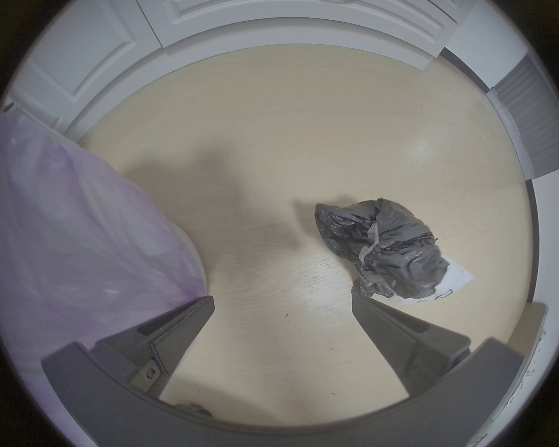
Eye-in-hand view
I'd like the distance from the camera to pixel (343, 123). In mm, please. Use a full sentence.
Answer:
From the lens, pixel (343, 123) is about 202mm away.
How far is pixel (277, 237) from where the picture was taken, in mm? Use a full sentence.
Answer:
The scene depth at pixel (277, 237) is 186mm.
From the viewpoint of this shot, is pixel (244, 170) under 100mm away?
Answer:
nope
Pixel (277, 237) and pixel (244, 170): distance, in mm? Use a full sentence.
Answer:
The distance of pixel (277, 237) from pixel (244, 170) is about 101mm.
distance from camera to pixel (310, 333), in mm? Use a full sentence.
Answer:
Pixel (310, 333) has a depth from the camera of 171mm.
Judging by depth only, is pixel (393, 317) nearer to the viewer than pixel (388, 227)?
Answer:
yep
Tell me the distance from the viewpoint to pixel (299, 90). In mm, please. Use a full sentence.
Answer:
Along the camera's viewing axis, pixel (299, 90) is 212mm out.
